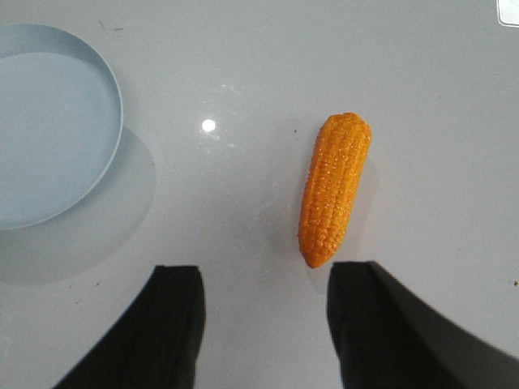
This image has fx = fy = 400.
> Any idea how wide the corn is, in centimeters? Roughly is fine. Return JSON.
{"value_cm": 4}
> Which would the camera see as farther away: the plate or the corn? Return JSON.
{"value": "plate"}
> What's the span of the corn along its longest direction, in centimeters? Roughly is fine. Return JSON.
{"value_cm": 13}
